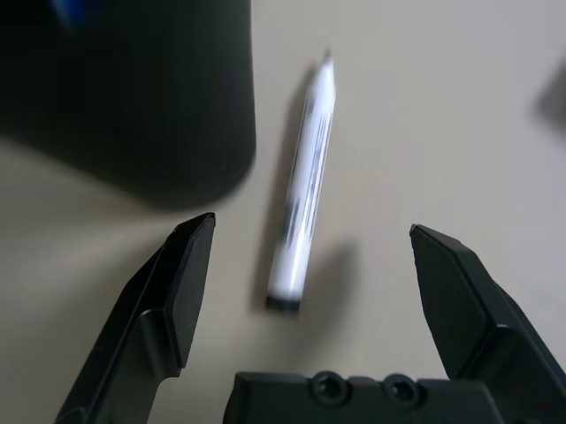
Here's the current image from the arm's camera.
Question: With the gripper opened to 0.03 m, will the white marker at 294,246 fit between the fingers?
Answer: yes

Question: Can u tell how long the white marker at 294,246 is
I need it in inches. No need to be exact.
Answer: Roughly 5 in.

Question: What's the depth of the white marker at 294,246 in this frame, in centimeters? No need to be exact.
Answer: Looks like 15 cm.

